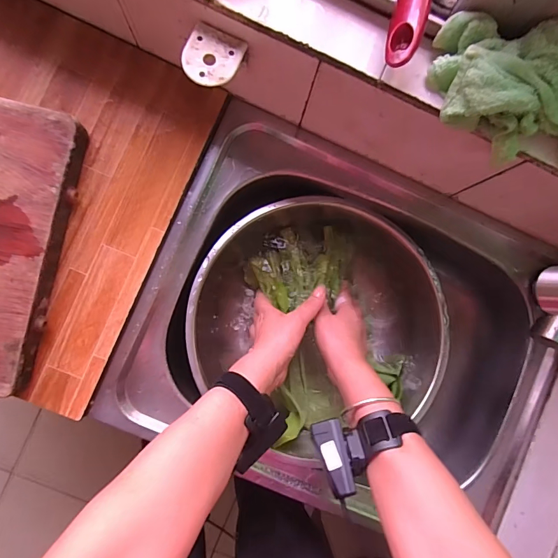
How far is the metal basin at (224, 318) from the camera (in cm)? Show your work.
Edges: (185, 313), (448, 313)
Real span ~ 35.0 cm
Span in the image = 448 - 185 = 263 px
Focal length ~ 390 px
Depth = focal length * real span / span in the image = 390 * 35.0 / 263 = 51.9 cm
